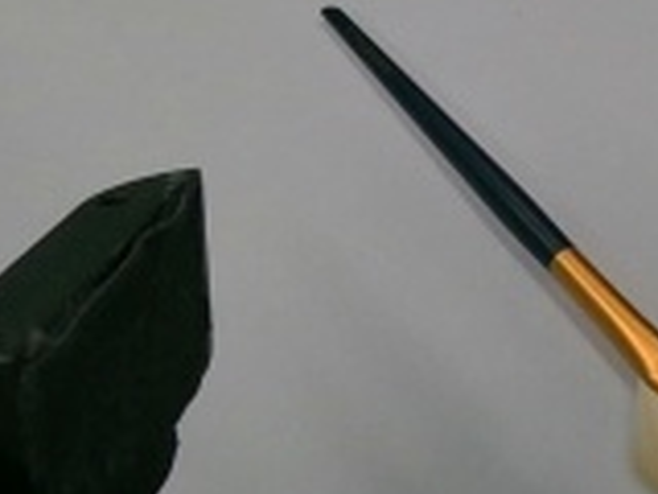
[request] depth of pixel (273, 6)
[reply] 25.8 cm
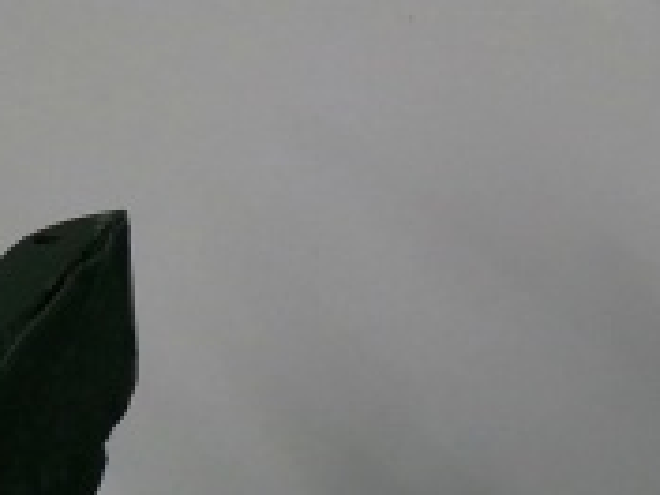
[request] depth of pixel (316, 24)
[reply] 23.8 cm
